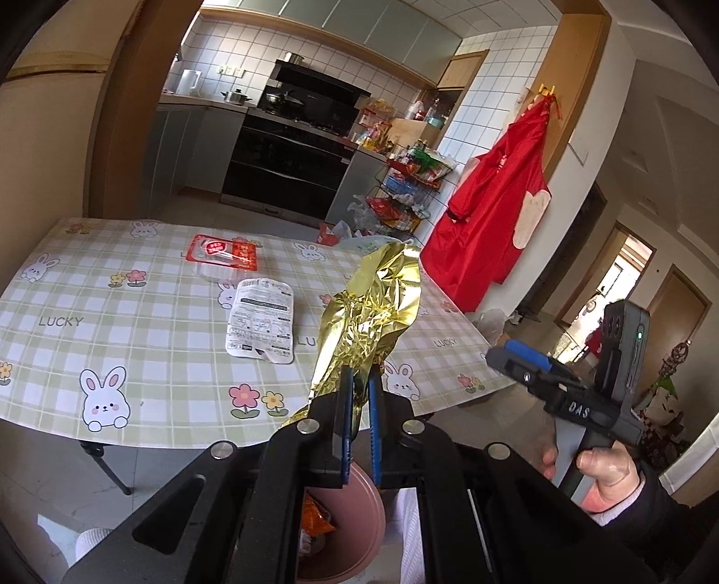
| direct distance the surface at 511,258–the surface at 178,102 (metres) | 1.760 |
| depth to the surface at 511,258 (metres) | 1.053 |
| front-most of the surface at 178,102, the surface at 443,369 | surface at 443,369 |
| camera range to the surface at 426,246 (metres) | 1.378 |
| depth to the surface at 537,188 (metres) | 0.914 |
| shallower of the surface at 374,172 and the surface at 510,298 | surface at 510,298 |
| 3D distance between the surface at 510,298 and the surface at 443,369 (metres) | 0.932 |
